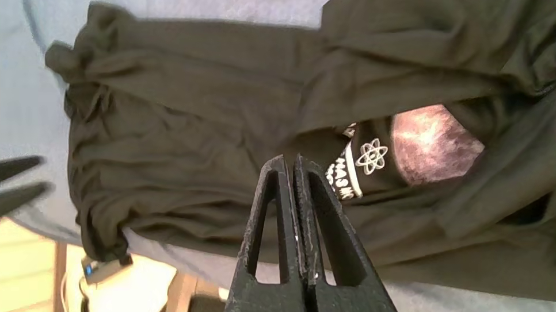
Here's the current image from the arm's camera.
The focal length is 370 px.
### Looking at this photo, what's the depth of the surface at [95, 243]? Use cm. Use a full sentence.
The z-distance from the camera to the surface at [95, 243] is 43 centimeters.

### The surface at [354, 208] is how far from the surface at [95, 243]? Use cm. Use a full sentence.
The actual distance between the surface at [95, 243] and the surface at [354, 208] is close to 32 centimeters.

### Please give distance of the surface at [388, 125] from the surface at [12, 7]. Use cm. Use a full sentence.
From the surface at [388, 125] to the surface at [12, 7] it is 57 centimeters.

### Can you tell me which is farther away, the surface at [181, 67] or the surface at [388, 125]? Use a full sentence.
Measured from the camera, the farther of the surface at [181, 67] and the surface at [388, 125] is the surface at [181, 67].

### Compute the depth of the surface at [12, 7] in camera coordinates. Use cm. Use a full sentence.
Relative to the camera, the surface at [12, 7] sits at a depth of 53 centimeters.

### Does the surface at [549, 274] appear deeper in the image than the surface at [354, 208]? Return a boolean.
False

